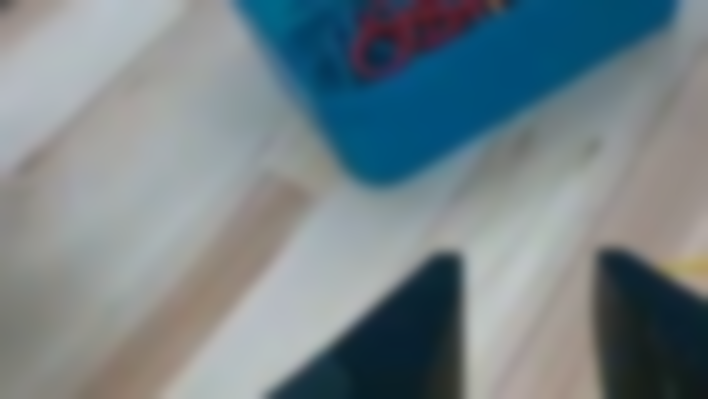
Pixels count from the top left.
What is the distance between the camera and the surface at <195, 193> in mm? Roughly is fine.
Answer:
Looks like 345 millimetres.
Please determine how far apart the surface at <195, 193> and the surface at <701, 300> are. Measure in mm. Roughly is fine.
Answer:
It comes to 279 millimetres.
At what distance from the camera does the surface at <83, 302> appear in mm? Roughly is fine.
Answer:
It's about 327 millimetres away.
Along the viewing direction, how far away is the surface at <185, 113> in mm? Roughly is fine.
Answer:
Roughly 372 millimetres from the viewpoint.
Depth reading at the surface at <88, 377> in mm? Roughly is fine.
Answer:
I'd say 308 millimetres.
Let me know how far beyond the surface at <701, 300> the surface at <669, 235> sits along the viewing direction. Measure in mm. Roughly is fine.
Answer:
The surface at <669, 235> is farther by 202 millimetres.
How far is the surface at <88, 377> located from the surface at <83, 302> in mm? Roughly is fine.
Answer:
Estimated: 32 millimetres.
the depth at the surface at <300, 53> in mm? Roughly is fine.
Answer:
362 millimetres or so.
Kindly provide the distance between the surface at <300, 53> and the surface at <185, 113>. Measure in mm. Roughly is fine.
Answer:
Approximately 58 millimetres.
